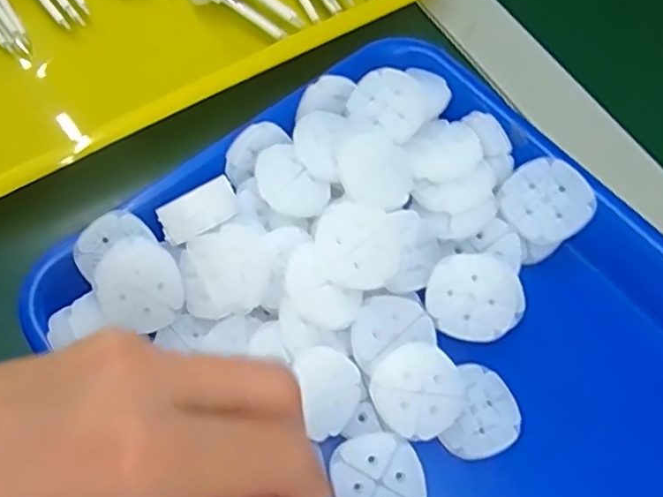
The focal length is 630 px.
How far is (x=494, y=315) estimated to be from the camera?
0.946 feet

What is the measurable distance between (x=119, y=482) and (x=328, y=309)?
0.447 feet

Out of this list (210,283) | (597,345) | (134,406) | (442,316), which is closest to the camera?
(134,406)

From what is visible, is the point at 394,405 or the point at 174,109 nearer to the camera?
the point at 394,405

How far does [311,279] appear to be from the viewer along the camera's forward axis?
0.873 ft

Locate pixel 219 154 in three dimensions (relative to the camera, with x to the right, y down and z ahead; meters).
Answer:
(-0.054, -0.045, 0.291)

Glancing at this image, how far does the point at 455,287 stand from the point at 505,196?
5.2 cm

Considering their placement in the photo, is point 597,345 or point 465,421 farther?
point 597,345

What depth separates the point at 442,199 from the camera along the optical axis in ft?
0.99

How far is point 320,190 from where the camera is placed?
0.29 metres

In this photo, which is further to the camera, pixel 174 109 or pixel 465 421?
pixel 174 109

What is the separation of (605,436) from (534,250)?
8.7 centimetres

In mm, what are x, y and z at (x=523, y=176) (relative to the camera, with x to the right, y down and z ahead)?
(82, -33, 306)

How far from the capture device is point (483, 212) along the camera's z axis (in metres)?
0.30

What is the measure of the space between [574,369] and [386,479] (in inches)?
4.32

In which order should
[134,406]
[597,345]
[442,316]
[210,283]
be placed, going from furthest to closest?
1. [597,345]
2. [442,316]
3. [210,283]
4. [134,406]

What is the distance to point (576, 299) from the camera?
1.042ft

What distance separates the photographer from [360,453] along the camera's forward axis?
0.867 feet

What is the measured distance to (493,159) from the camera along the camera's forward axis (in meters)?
0.30

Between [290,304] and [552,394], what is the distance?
5.28 inches

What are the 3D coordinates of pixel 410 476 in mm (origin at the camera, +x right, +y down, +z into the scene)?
(27, 88, 266)

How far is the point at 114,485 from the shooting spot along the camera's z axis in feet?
0.47

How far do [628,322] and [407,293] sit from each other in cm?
10.0
